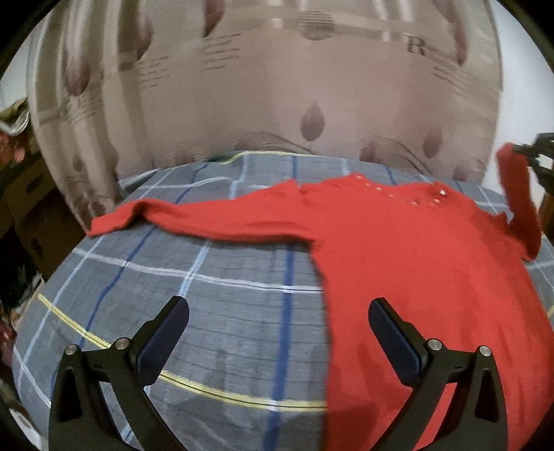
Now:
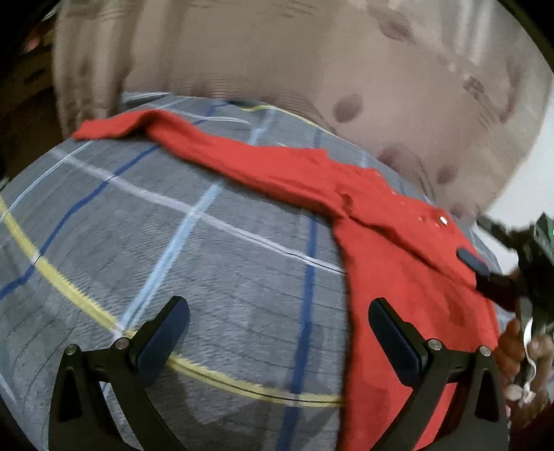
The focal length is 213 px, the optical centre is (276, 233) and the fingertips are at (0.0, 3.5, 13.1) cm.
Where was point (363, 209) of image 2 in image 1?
[339, 222]
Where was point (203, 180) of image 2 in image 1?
[193, 247]
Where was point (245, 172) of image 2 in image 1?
[225, 228]
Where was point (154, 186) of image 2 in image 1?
[158, 262]
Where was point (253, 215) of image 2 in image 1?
[236, 263]
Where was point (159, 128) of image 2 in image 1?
[152, 212]
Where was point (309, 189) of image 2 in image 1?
[281, 224]
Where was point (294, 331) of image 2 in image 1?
[274, 351]
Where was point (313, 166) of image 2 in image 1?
[283, 199]
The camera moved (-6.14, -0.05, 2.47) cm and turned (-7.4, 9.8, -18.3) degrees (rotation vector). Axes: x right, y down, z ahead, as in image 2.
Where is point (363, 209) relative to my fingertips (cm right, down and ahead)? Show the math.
Match in image 1: (339, 222)
Lens distortion: small
Corrected for the turn = (339, 222) rotated by (7.4, -9.8, 18.3) degrees = (306, 210)
Parallax in x = 306 - 363 = -57 px
Pixels from centre = 306 - 276 = 30 px
Depth = (focal length * move right - pixels from centre * move ahead) / parallax = (213 * (-6.14) - 30 * 2.47) / (-57) = (-1307.82 - 74.1) / (-57) = -1381.92 / (-57) = 24.2 cm
Right of the camera ~ 10.4 cm
Down from the camera ~ -2.9 cm
Offset = (right, down, depth) - fingertips = (10.4, -2.9, 24.2) - (0.0, 3.5, 13.1) = (10.4, -6.4, 11.1) cm
Would the fingertips close on that exact spot? no
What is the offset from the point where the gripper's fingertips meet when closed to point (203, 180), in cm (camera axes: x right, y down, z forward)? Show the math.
Match in image 1: (193, 247)
Lens distortion: small
Corrected for the turn = (193, 247) rotated by (7.4, -9.8, 18.3) degrees = (152, 184)
Parallax in x = 152 - 203 = -51 px
Pixels from centre = 152 - 276 = -124 px
Depth = (focal length * move right - pixels from centre * move ahead) / parallax = (213 * (-6.14) - (-124) * 2.47) / (-51) = (-1307.82 - (-306.28)) / (-51) = -1001.54 / (-51) = 19.6 cm
Right of the camera ~ -7.3 cm
Down from the camera ~ -5.2 cm
Offset = (right, down, depth) - fingertips = (-7.3, -5.2, 19.6) - (0.0, 3.5, 13.1) = (-7.3, -8.7, 6.5) cm
Would the fingertips close on that exact spot? no
